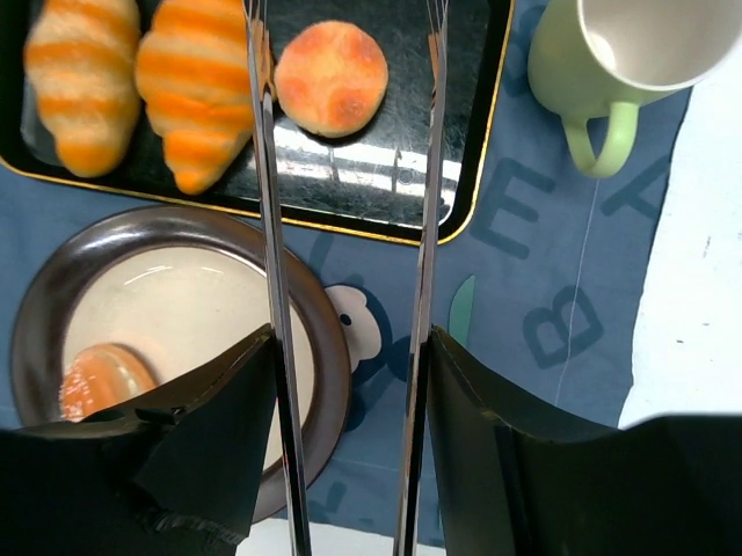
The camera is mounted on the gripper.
Would moving the green mug a bit to the right, as the camera sees it, bring it sideways closer to the sesame bun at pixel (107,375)?
No.
For a vector drawn from the green mug to the sesame bun in image coordinates, does its horizontal component point left or right?
Left.
